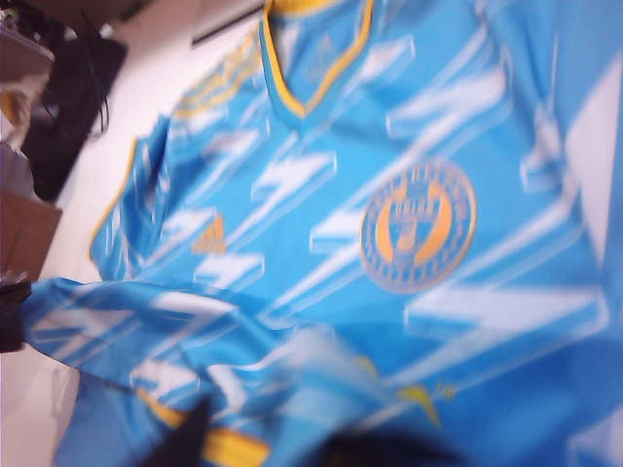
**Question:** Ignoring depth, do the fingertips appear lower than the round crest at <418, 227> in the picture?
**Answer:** Yes.

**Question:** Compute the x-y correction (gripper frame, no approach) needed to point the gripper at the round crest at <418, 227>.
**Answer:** 6 centimetres to the right, 4 centimetres down.

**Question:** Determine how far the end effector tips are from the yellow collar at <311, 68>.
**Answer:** 31 centimetres.

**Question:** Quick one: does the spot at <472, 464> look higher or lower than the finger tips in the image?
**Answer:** Lower.

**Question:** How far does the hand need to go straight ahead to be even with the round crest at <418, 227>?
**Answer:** 15 centimetres.

